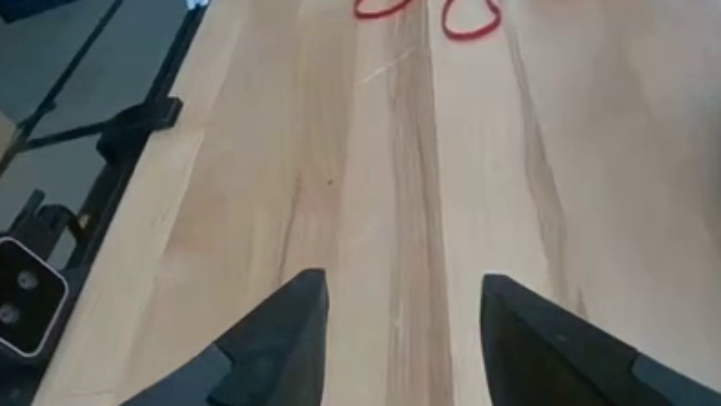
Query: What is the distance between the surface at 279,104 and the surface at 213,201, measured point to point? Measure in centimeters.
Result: Roughly 7.6cm
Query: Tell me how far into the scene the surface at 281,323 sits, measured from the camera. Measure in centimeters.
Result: Roughly 8.1cm
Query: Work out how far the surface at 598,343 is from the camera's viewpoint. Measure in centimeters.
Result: Roughly 7.7cm
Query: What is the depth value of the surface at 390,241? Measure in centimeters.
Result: Roughly 25.2cm
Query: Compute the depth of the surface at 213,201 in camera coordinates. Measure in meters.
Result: Roughly 0.308m
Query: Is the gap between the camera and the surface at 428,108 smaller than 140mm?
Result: No
